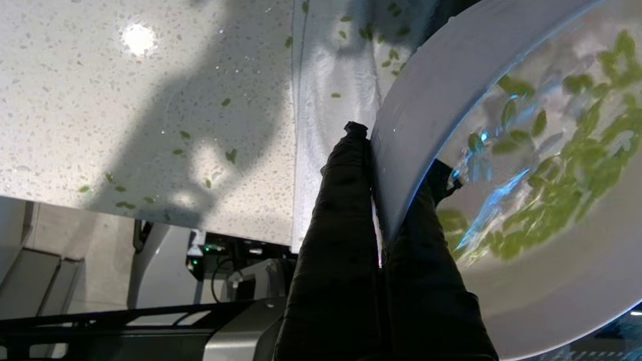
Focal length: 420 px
Input: The point at x=358, y=58 is how far from the camera? Reply in plain English.
Output: It's roughly 13.8 in from the lens.
Input: what is distance of the point at x=46, y=190 to the camera
Reply in plain English.
Output: It's about 13.2 in away.
Input: Distance of the point at x=133, y=195 from the lens? Reply in plain English.
Output: It's 14.1 in away.
Input: What's the z-distance of the point at x=365, y=72 from the camera? Reply in plain English.
Output: 14.1 in from the camera.
Input: What depth would a depth sensor at the camera report for the point at x=67, y=128? Reply in plain English.
Output: I'd say 12.5 in.
Input: How far off is the point at x=343, y=85 from whoever took this picture? Reply in plain English.
Output: About 14.1 in from the camera.
